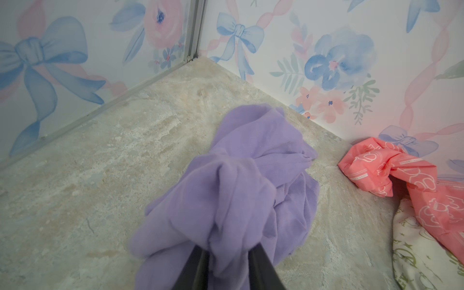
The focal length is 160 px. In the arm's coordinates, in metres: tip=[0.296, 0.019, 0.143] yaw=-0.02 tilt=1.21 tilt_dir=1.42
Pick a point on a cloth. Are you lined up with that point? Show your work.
Cloth: at (374, 159)
Spot straight below the gripper: (226, 243)
Offset right in the image: about 0.378 m
Offset up in the image: about 0.198 m
Image right, in the arm's axes = (cos(yaw), sin(yaw)) = (cos(-0.02), sin(-0.02)) = (1.000, -0.020)
Image up, in the arm's axes = (-sin(yaw), cos(yaw)) = (0.020, 1.000)
Move = offset right * image right + offset up * image up = 0.378 * (1.000, -0.020) + 0.198 * (0.020, 1.000) = (0.382, 0.190) m
New position = tip + move = (0.296, 0.019) + (0.382, 0.190) = (0.678, 0.209) m
Length of the move = sqrt(0.382^2 + 0.190^2) = 0.427 m
Lined up (within 0.02 m)? 0.427 >= 0.02, so no
